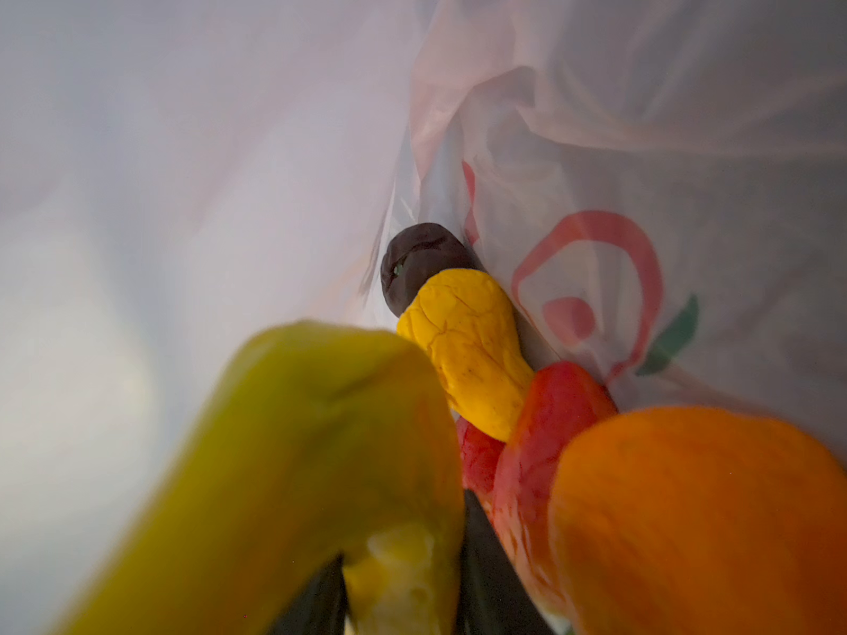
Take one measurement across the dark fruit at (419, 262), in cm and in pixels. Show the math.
Real size ~ 5.5 cm
Endpoints: (381, 285), (458, 240)
Size in the image = sqrt((458 - 381)**2 + (285 - 240)**2) = 89 px
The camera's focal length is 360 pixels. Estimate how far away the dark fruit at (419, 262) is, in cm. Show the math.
Depth = focal length * real size / size in the image = 360 * 5.5 / 89 = 22.2 cm
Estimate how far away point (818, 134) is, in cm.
6.6
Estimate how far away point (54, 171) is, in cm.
44.8
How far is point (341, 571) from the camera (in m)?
0.078
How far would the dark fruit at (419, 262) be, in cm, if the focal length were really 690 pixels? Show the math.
Depth = focal length * real size / size in the image = 690 * 5.5 / 89 = 42.6 cm
